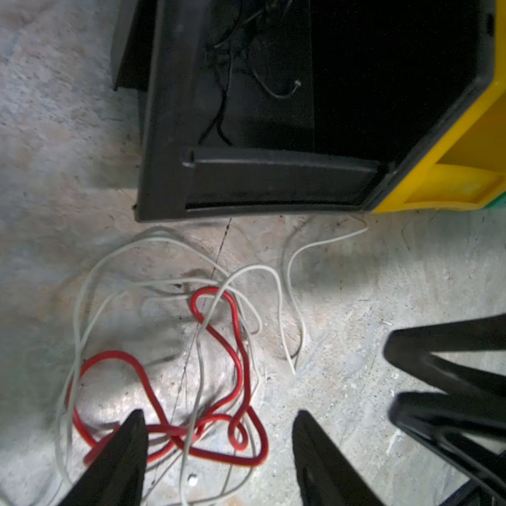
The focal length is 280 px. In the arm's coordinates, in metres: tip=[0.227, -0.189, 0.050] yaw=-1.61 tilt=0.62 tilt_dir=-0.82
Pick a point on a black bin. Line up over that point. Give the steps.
Black bin: pixel (257, 205)
Going straight down, the gripper lands at: (172, 371)
Gap right in the picture ≈ 0.024 m
Gap up in the picture ≈ 0.070 m
Picture right, in the arm's axes = (cos(yaw), sin(yaw)) = (cos(-1.61), sin(-1.61)) = (-0.039, -0.999)
Picture up, in the arm's axes = (-sin(yaw), cos(yaw)) = (0.999, -0.039)
Move = gap right × picture right + gap up × picture up = 0.024 × (-0.039, -0.999) + 0.070 × (0.999, -0.039) = (0.069, -0.027) m
Target = tip + move = (0.227, -0.189) + (0.069, -0.027) = (0.296, -0.216) m
Distance to move = √(0.069² + (-0.027)²) = 0.074 m
Lined up before moving (within 0.02 m)? 0.074 ≥ 0.02, so no
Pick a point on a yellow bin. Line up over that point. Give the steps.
Yellow bin: pixel (455, 184)
Going straight down, the gripper lands at: (172, 371)
Gap right in the picture ≈ 0.158 m
Gap up in the picture ≈ 0.090 m
Picture right, in the arm's axes = (cos(yaw), sin(yaw)) = (cos(-1.61), sin(-1.61)) = (-0.039, -0.999)
Picture up, in the arm's axes = (-sin(yaw), cos(yaw)) = (0.999, -0.039)
Move = gap right × picture right + gap up × picture up = 0.158 × (-0.039, -0.999) + 0.090 × (0.999, -0.039) = (0.084, -0.161) m
Target = tip + move = (0.227, -0.189) + (0.084, -0.161) = (0.311, -0.350) m
Distance to move = √(0.084² + (-0.161)²) = 0.182 m
Lined up before moving (within 0.02 m)? 0.182 ≥ 0.02, so no
